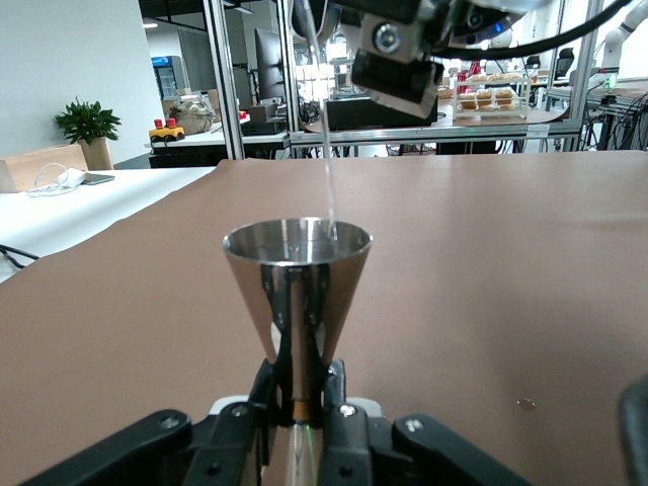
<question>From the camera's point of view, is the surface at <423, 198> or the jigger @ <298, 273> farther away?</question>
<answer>surface at <423, 198></answer>
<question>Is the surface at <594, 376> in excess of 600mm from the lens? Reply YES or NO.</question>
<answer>NO.</answer>
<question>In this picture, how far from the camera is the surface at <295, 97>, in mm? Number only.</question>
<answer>1745</answer>
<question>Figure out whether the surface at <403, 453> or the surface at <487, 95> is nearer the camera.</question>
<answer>surface at <403, 453></answer>
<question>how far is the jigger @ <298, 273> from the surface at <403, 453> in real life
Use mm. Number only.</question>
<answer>57</answer>
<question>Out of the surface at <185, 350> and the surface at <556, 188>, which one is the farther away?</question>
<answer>surface at <556, 188></answer>
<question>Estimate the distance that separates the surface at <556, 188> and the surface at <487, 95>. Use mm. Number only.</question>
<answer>1232</answer>
